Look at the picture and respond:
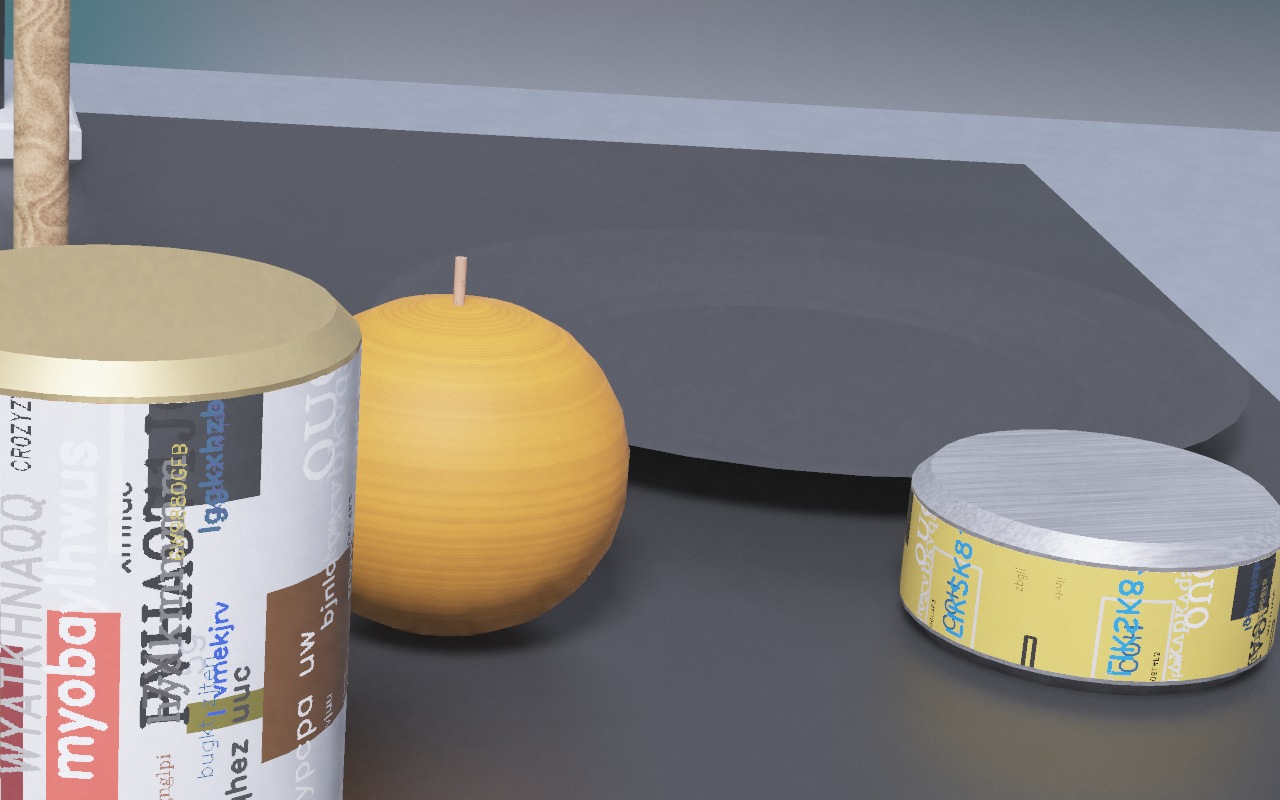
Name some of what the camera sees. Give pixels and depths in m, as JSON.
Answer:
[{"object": "plate", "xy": [847, 345], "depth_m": 0.790}]

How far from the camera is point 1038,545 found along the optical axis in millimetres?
546

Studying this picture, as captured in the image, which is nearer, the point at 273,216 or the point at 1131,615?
the point at 1131,615

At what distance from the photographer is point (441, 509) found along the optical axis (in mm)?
519

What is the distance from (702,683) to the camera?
21.40 inches

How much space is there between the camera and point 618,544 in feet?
2.034

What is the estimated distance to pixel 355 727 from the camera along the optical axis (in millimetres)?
510

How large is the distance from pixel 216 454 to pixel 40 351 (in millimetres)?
28

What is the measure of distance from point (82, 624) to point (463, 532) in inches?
6.33

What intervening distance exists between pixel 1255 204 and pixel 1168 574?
159.94 inches

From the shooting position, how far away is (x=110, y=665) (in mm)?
369

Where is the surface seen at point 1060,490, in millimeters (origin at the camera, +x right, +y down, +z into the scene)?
(94, 20, 573)

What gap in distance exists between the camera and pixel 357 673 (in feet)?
1.756

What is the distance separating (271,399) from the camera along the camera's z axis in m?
0.369

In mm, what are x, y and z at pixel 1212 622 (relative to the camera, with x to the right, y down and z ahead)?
(122, 48, 550)

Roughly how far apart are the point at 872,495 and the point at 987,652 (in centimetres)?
11.6

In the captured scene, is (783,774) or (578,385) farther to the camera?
(578,385)

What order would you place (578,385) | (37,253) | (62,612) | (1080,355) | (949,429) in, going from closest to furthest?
(62,612) < (37,253) < (578,385) < (949,429) < (1080,355)
